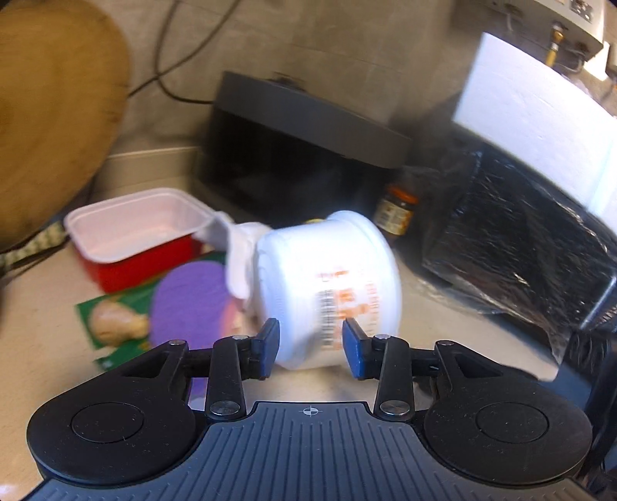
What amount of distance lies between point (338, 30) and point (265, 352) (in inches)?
27.47

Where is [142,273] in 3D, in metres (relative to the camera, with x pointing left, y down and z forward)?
(0.170, 0.017, 0.254)

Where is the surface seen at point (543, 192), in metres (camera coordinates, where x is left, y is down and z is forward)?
(-0.357, -0.099, 0.323)

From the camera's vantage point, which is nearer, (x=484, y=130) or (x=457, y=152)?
(x=484, y=130)

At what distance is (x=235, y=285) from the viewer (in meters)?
0.210

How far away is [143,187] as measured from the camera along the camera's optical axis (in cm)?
44.8

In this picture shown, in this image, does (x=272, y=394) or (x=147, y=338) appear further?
(x=272, y=394)

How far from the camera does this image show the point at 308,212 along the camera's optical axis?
1.211ft

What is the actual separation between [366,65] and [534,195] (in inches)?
17.07

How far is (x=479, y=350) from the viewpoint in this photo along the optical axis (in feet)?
1.217

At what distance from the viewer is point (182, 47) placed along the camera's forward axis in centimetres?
36.4

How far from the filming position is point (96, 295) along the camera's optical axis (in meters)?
0.235

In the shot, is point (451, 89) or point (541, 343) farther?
point (451, 89)

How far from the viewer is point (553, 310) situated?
35.9 centimetres

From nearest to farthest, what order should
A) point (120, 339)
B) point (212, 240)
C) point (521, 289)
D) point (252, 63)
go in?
1. point (120, 339)
2. point (212, 240)
3. point (521, 289)
4. point (252, 63)

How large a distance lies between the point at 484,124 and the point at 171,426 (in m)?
0.456

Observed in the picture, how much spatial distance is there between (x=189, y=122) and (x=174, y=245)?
1.126ft

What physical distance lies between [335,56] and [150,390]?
27.31 inches

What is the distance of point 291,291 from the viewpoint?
0.560 feet

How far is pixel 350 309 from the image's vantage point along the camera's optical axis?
0.179 m

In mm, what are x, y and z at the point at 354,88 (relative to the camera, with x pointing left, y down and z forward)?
(-96, -370, 550)

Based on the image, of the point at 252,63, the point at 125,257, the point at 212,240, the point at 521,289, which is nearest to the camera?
the point at 125,257

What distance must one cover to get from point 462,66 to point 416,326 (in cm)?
69.3
